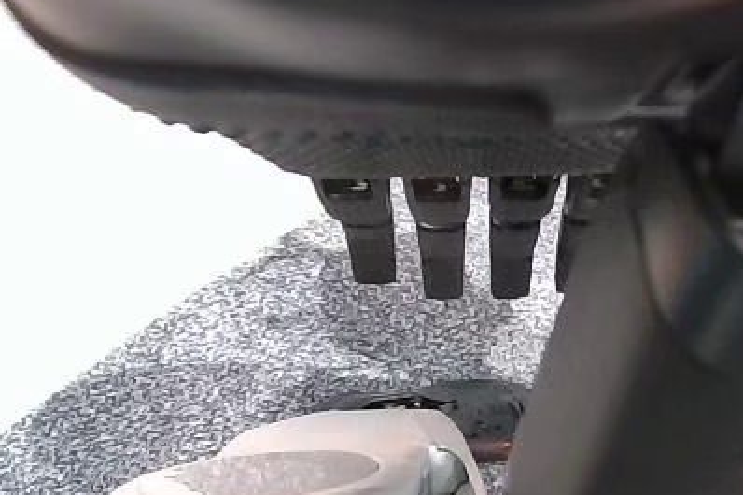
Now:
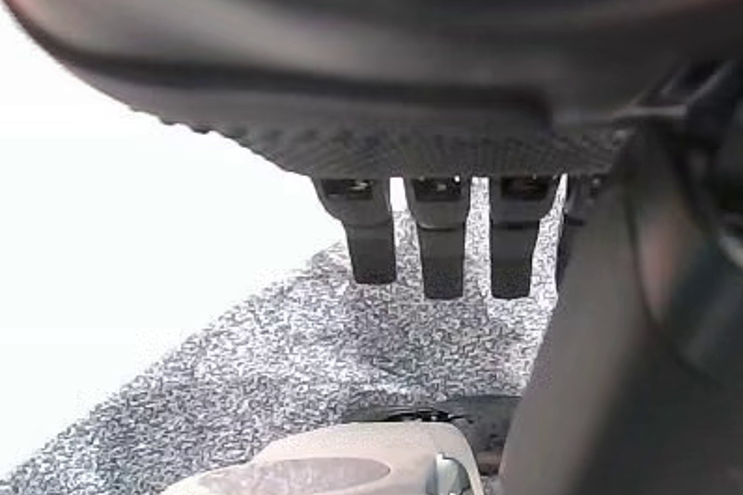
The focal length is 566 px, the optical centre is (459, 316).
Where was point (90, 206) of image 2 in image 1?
[43, 180]
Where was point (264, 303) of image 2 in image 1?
[234, 284]
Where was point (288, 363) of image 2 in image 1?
[261, 348]
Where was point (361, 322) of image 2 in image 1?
[339, 304]
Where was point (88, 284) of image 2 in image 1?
[43, 265]
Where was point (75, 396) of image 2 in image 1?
[30, 385]
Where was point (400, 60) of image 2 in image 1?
on the gripper
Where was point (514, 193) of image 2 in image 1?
on the gripper
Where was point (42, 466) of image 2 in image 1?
out of view
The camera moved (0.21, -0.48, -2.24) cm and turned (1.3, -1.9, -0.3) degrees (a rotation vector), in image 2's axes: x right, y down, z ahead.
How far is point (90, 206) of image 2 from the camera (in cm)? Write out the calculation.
In image 1: (43, 180)
Lens distortion: small
Corrected for the turn = (43, 180) rotated by (-1.3, 1.9, 0.3) degrees = (74, 194)
Parallax in x = 74 - 90 = -16 px
Pixels from centre = 74 - 459 = -385 px
Depth = (focal length × move right - pixels from centre × move ahead) / parallax = (566 × 0.21 - (-385) × (-2.24)) / (-16) = (118.86 - 862.4) / (-16) = -743.54 / (-16) = 46.5 cm
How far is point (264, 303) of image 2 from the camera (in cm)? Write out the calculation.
In image 1: (234, 284)
Lens distortion: small
Corrected for the turn = (234, 284) rotated by (-1.3, 1.9, 0.3) degrees = (256, 296)
Parallax in x = 256 - 264 = -8 px, too small to triangulate
Estimated depth ≈ 47.7 cm
